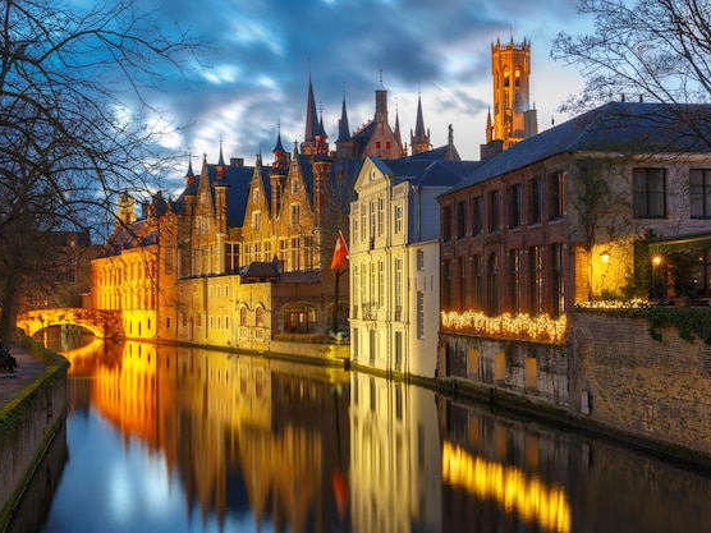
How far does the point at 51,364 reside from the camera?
32582 mm

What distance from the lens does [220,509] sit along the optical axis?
63.1 feet

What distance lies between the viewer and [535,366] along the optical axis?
32.1m

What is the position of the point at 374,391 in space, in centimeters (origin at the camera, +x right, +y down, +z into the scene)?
(78, 529, 4026)

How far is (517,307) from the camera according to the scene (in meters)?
34.5

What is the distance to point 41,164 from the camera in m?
14.0

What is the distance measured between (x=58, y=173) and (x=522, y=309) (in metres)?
21.8

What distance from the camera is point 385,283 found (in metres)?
47.5

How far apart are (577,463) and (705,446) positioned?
297 cm

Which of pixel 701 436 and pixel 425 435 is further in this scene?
pixel 425 435

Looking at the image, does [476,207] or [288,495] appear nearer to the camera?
[288,495]

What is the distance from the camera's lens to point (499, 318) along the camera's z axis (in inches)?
1397

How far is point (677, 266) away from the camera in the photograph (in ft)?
93.7

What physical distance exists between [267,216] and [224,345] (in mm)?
11780

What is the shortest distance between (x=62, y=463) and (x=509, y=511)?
12.1 m

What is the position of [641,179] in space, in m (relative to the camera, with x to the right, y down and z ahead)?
(9.06, -2.76, 30.33)

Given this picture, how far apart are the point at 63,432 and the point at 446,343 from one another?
55.5 ft

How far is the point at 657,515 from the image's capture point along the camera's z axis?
56.6 feet

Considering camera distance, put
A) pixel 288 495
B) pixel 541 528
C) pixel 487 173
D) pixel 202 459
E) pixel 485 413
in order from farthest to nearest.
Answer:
pixel 487 173 > pixel 485 413 > pixel 202 459 > pixel 288 495 > pixel 541 528

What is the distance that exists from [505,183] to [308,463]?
15470mm

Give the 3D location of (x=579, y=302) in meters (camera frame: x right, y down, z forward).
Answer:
(6.86, 1.09, 29.22)

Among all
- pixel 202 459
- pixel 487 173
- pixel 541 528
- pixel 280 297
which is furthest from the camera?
pixel 280 297

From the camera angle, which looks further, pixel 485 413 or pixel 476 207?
pixel 476 207
